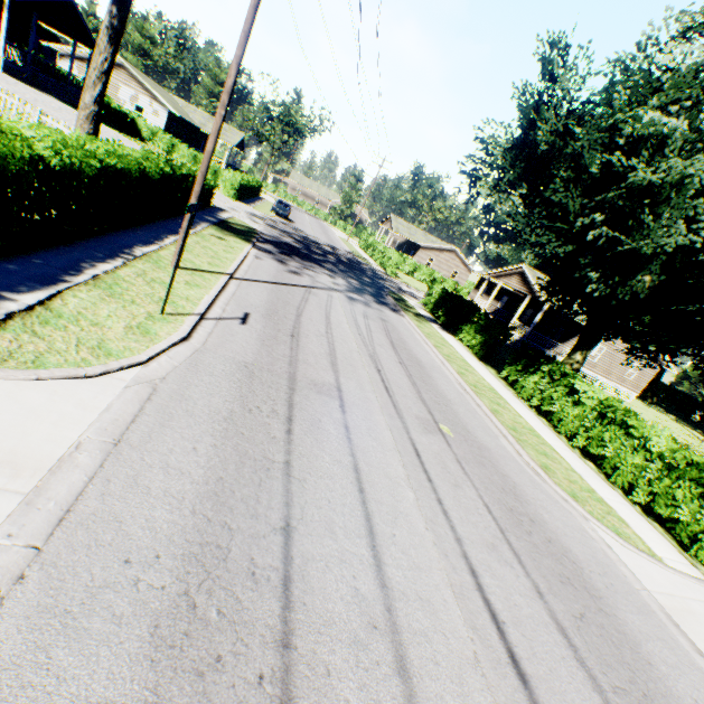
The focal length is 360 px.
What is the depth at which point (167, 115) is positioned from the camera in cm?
3841

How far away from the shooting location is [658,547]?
8202mm

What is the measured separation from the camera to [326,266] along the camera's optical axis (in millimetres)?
22985

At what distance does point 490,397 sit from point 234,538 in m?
11.1

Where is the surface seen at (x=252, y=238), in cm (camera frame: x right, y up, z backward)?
(-532, 604, -1916)

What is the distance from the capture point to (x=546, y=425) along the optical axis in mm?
13111

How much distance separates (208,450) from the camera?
4699 mm

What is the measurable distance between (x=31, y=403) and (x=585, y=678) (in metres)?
7.20

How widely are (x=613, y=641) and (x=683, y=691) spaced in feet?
3.07

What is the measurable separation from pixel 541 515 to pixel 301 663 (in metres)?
5.97

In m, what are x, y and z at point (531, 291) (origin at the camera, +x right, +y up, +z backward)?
(15.95, 5.39, -31.82)

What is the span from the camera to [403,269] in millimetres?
48421

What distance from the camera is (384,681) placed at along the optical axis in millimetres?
3229

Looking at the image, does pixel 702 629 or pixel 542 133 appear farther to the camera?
pixel 542 133

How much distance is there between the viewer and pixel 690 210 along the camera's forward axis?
8.62 m

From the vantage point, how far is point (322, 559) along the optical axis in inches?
159

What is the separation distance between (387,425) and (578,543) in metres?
4.25

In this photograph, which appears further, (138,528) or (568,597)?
(568,597)

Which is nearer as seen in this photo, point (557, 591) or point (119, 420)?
point (119, 420)

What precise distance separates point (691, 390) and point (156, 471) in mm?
103567

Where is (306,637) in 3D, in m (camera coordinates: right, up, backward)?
(-0.42, -2.59, -3.25)

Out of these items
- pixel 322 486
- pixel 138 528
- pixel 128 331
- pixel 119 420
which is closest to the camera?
pixel 138 528

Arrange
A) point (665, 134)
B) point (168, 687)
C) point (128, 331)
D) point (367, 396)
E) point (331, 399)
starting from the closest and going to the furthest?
point (168, 687)
point (128, 331)
point (331, 399)
point (367, 396)
point (665, 134)
